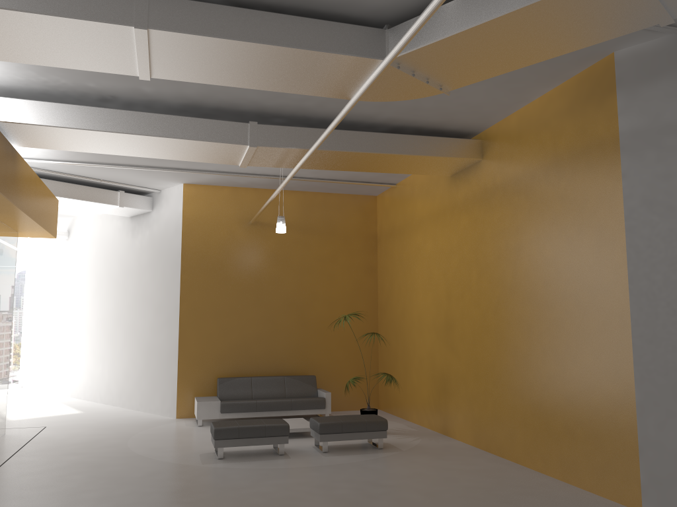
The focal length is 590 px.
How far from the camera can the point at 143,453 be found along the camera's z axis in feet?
26.1

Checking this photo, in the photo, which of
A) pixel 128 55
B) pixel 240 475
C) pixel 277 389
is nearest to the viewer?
pixel 128 55

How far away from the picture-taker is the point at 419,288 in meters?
10.4

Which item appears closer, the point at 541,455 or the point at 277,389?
the point at 541,455

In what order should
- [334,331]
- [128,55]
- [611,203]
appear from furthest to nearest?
1. [334,331]
2. [611,203]
3. [128,55]

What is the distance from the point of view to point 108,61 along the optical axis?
17.3 feet

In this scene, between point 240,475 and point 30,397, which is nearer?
point 240,475

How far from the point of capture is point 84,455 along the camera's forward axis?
7.85 metres

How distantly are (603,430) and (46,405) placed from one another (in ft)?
37.9

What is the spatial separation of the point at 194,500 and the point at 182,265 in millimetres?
6123

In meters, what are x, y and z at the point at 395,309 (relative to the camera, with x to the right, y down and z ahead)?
(1.10, 1.09, 11.43)

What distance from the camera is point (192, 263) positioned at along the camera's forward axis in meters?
11.4

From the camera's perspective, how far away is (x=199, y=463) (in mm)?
7391

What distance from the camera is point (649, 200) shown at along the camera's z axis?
5624 millimetres

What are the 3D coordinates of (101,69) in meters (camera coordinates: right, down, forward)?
(-2.21, -1.72, 5.46)

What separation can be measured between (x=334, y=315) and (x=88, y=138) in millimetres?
6284

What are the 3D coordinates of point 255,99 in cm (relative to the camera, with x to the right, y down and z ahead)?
(-102, -190, 722)

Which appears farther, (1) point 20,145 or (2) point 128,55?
(1) point 20,145

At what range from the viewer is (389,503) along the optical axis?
226 inches

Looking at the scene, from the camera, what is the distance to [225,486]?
20.9 feet

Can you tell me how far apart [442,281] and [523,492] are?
156 inches

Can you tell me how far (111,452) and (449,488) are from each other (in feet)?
15.3

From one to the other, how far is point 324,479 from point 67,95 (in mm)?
5473
